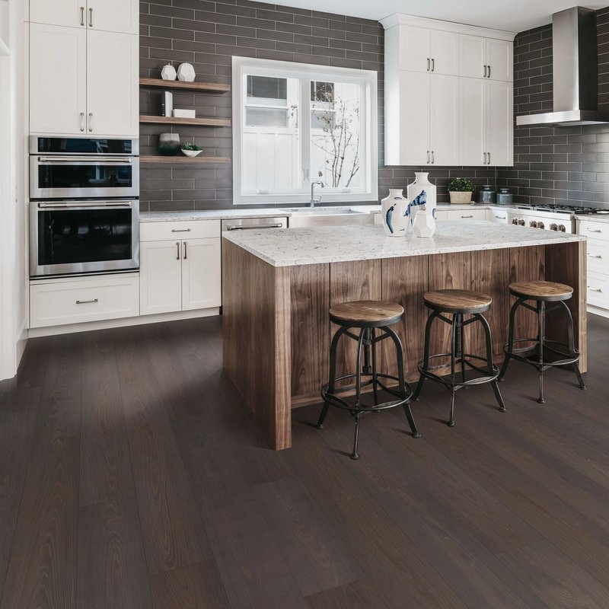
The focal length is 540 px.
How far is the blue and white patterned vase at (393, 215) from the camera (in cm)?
302.0
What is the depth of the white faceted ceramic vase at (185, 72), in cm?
469.1
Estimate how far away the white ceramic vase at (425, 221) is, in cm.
297.7
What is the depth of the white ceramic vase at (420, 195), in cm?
303.7
